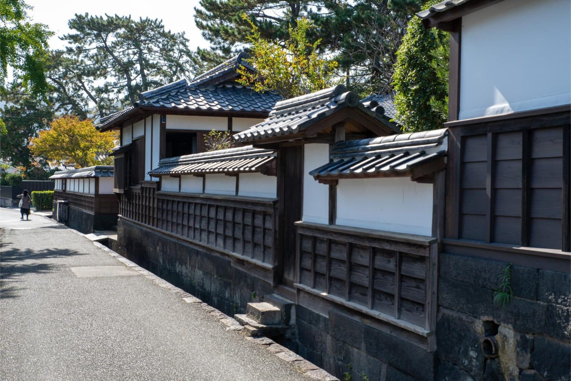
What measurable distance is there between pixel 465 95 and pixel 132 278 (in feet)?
32.8

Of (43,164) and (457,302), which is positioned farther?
(43,164)

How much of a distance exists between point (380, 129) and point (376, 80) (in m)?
14.6

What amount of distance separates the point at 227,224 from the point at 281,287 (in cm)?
289

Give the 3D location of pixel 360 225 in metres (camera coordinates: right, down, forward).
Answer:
(1.03, 0.48, 7.25)

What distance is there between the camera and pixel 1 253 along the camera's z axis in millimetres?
17484

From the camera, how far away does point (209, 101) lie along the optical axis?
18188 mm

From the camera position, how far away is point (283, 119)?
8930mm

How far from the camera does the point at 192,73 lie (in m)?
50.7

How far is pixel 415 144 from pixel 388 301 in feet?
6.49

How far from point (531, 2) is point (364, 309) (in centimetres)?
406

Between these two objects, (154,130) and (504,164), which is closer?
(504,164)

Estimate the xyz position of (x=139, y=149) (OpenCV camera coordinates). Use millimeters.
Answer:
(-5573, -1558, 20047)

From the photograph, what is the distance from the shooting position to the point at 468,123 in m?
5.47

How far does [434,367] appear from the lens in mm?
5777

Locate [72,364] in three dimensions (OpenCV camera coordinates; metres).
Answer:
(-2.74, 2.25, 6.78)

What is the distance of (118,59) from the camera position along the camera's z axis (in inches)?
1969

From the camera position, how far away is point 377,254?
22.3 ft

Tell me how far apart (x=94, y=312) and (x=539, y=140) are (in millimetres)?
7967

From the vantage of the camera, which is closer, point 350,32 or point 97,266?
point 97,266

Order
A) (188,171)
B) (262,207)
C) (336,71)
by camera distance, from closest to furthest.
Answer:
(262,207) < (188,171) < (336,71)

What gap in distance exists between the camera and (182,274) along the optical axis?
15.0 meters

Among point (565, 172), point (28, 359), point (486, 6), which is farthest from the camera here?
point (28, 359)
